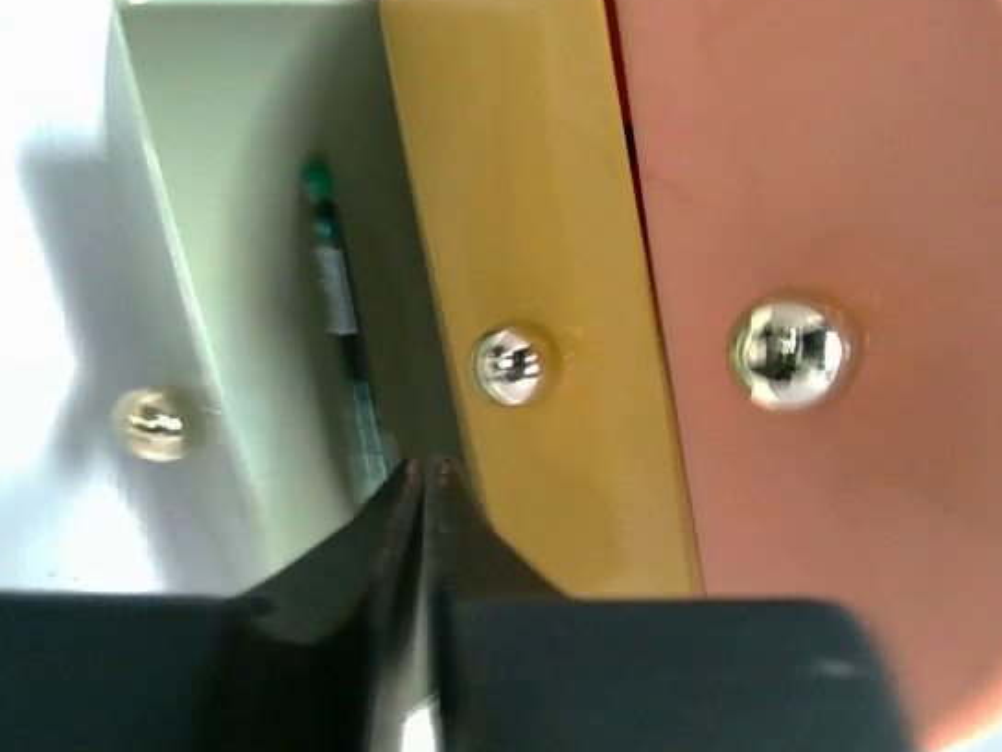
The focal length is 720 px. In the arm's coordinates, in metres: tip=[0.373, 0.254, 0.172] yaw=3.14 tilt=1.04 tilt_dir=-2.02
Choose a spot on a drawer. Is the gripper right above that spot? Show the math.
Drawer: pixel (838, 113)
Where the gripper would land: (199, 440)
Gap right in the picture ≈ 0.036 m
Gap up in the picture ≈ 0.064 m
Picture right, in the arm's axes = (cos(yaw), sin(yaw)) = (cos(3.14), sin(3.14)) = (-1.000, 0.002)
Picture up, in the arm's axes = (-sin(yaw), cos(yaw)) = (-0.002, -1.000)
Move = gap right × picture right + gap up × picture up = 0.036 × (-1.000, 0.002) + 0.064 × (-0.002, -1.000) = (-0.036, -0.064) m
Target = tip + move = (0.373, 0.254) + (-0.036, -0.064) = (0.337, 0.190) m
Distance to move = √((-0.036)² + (-0.064)²) = 0.073 m
Lined up (within 0.02 m)? 0.073 ≥ 0.02, so no
